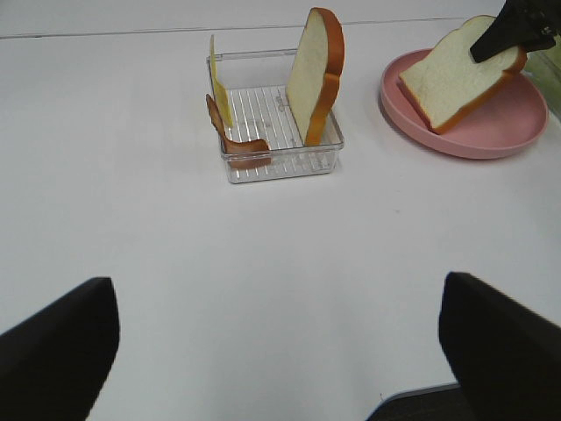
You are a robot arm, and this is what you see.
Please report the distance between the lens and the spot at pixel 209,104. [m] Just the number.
0.461
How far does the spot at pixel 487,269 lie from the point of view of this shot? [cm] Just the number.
42.5
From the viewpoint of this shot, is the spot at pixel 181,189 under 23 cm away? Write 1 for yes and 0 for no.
0
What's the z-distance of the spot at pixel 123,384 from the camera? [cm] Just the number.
33.9
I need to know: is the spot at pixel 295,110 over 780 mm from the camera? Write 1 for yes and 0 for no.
0
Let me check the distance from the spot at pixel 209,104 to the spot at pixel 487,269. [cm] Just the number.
32.6
